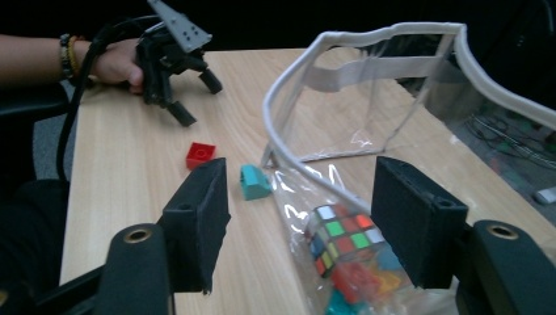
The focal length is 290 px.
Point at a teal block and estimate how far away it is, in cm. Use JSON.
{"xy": [256, 187], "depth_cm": 33.8}
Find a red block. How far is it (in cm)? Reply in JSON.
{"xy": [201, 151], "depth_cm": 36.8}
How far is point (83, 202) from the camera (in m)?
0.317
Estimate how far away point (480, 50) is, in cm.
133.2
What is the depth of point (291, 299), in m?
0.282
